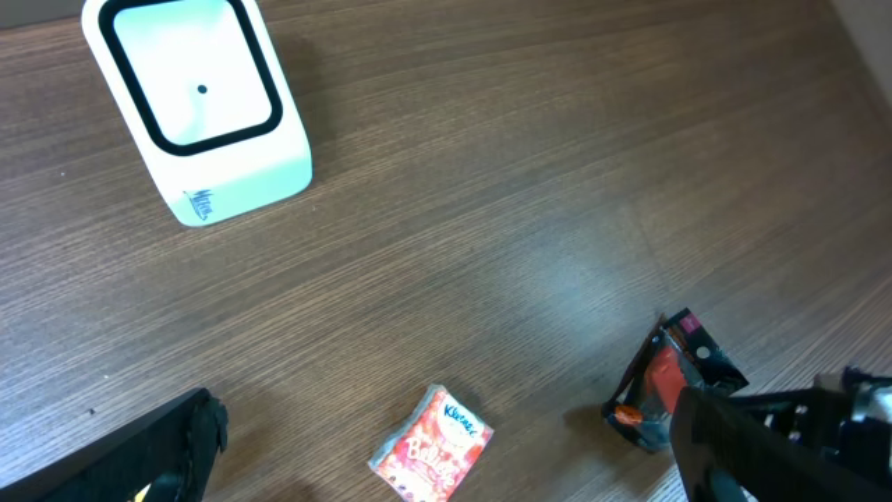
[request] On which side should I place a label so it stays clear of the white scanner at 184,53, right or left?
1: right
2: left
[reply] 1: right
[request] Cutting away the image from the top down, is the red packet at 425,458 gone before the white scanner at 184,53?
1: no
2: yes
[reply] 1: no
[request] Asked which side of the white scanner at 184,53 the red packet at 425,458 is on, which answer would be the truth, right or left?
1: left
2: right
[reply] 2: right
